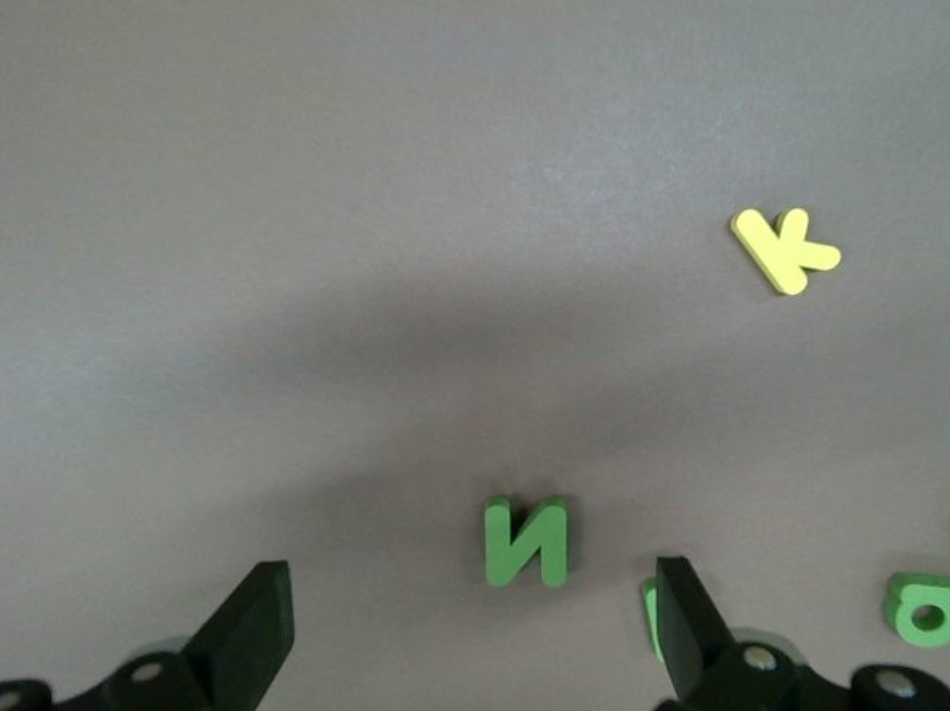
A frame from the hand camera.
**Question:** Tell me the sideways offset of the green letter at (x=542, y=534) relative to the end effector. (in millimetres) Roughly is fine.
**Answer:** Best guess: 21 millimeters to the right.

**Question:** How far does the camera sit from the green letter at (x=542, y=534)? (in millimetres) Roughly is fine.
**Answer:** Close to 224 millimeters.

